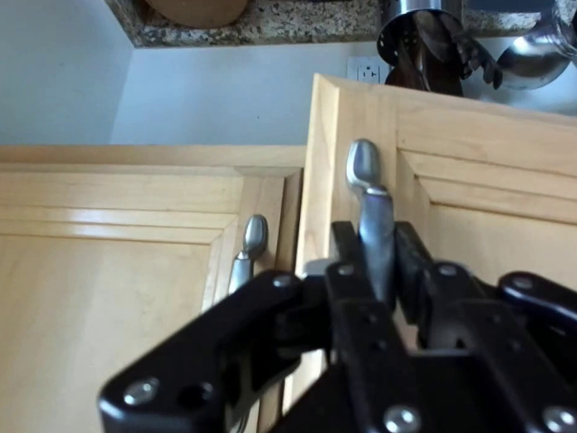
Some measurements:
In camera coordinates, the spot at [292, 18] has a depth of 751 millimetres.
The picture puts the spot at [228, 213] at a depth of 292 millimetres.
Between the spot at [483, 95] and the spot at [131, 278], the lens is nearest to the spot at [131, 278].
